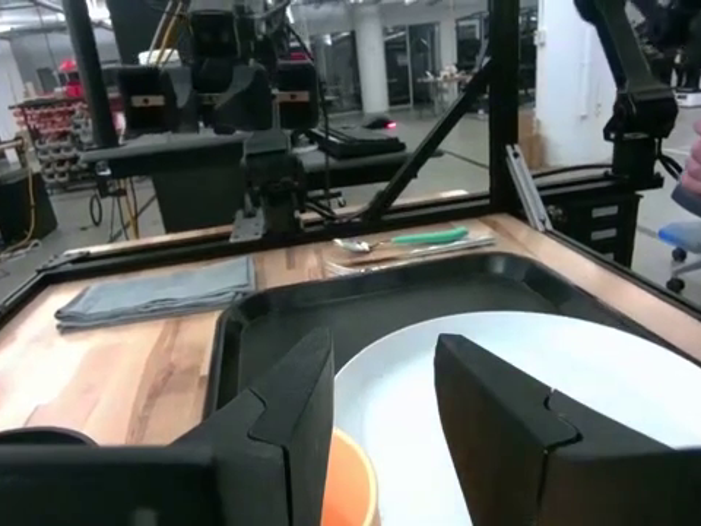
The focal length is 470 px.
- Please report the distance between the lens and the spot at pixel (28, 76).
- Around 435 centimetres
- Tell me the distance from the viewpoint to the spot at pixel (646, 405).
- Around 32 centimetres
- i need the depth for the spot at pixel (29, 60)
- Around 431 centimetres
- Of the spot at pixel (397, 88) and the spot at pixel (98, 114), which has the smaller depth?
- The spot at pixel (98, 114)
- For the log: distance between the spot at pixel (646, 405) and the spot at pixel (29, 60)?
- Around 548 centimetres
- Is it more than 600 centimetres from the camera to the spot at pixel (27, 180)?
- No
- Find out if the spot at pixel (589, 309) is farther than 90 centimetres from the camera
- No
